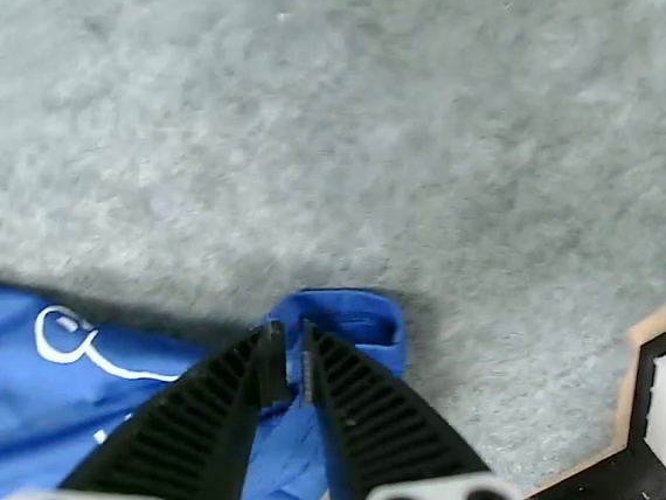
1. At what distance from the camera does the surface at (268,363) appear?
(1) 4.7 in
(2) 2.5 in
1
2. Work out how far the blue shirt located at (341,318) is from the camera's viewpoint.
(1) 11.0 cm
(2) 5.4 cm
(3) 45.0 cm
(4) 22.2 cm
4
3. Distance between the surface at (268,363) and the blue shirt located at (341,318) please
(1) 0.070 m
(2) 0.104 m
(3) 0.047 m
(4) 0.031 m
2
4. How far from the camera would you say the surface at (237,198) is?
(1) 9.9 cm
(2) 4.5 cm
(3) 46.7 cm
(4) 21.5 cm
4
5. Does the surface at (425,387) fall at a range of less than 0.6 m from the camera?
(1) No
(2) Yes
2
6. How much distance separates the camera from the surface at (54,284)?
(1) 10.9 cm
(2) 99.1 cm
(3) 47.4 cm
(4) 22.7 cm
4
